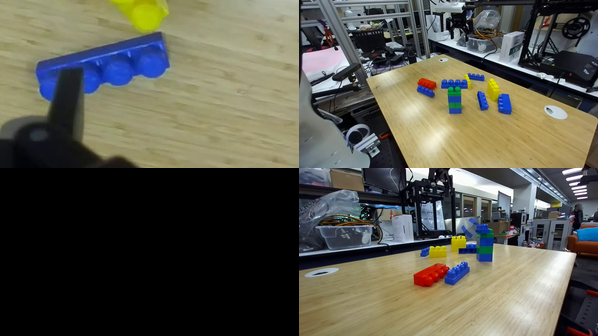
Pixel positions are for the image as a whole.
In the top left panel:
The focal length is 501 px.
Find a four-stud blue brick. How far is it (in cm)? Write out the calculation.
Location: (113, 60)
Endpoints: (38, 83), (167, 51)
Span in pixels = √((167 - 38)² + (83 - 51)²) = 133 px
True span ≈ 12.2 cm
Depth = focal length · true span / span in pixels = 501 · 12.2 / 133 = 46.0 cm
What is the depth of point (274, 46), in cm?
49.0
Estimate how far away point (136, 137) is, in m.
0.53
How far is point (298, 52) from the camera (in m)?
0.49
